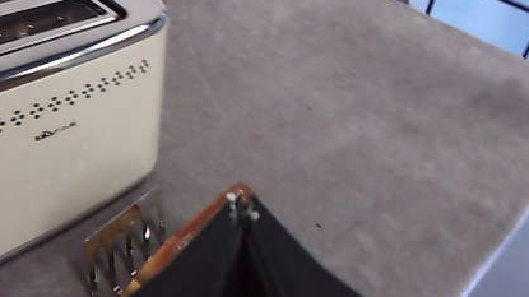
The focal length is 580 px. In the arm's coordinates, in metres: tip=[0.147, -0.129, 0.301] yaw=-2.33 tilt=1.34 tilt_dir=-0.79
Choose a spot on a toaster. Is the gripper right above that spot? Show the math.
Toaster: at (5, 124)
Spot straight below the gripper: below the image
Error right in the image ≈ -0.139 m
Error up in the image ≈ 0.207 m
Image right, in the arm's axes = (cos(yaw), sin(yaw)) = (cos(-2.33), sin(-2.33)) = (-0.688, -0.725)
Image up, in the arm's axes = (-sin(yaw), cos(yaw)) = (0.725, -0.688)
Move = error right × image right + error up × image up = -0.139 × (-0.688, -0.725) + 0.207 × (0.725, -0.688) = (0.246, -0.042) m
Goal = tip + move = (0.147, -0.129) + (0.246, -0.042) = (0.393, -0.171) m
Distance to move = √(0.246² + (-0.042)²) = 0.250 m
Lined up (within 0.02 m)? 0.250 ≥ 0.02, so no
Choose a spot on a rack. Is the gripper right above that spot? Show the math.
Rack: at (121, 255)
Spot straight below the gripper: below the image
Error right in the image ≈ -0.070 m
Error up in the image ≈ 0.231 m
Image right, in the arm's axes = (cos(yaw), sin(yaw)) = (cos(-2.33), sin(-2.33)) = (-0.688, -0.725)
Image up, in the arm's axes = (-sin(yaw), cos(yaw)) = (0.725, -0.688)
Move = error right × image right + error up × image up = -0.070 × (-0.688, -0.725) + 0.231 × (0.725, -0.688) = (0.216, -0.108) m
Goal = tip + move = (0.147, -0.129) + (0.216, -0.108) = (0.363, -0.237) m
Distance to move = √(0.216² + (-0.108)²) = 0.241 m
Lined up (within 0.02 m)? 0.241 ≥ 0.02, so no
